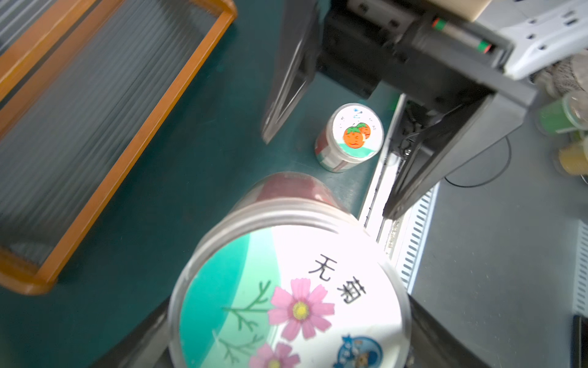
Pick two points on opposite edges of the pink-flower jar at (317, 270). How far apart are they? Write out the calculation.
Actual size ≈ 6.6 cm
Edge pixels: (183, 270), (394, 270)
Apparent size = 394 − 183 = 211 px
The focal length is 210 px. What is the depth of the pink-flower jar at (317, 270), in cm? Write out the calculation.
Distance from the camera = focal length × actual size / apparent size = 210 × 6.6 / 211 = 6.6 cm
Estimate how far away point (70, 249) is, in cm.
27.3
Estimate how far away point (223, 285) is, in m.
0.06
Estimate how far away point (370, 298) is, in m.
0.07
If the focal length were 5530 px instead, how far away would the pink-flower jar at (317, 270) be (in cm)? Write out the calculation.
Distance from the camera = focal length × actual size / apparent size = 5530 × 6.6 / 211 = 173.0 cm
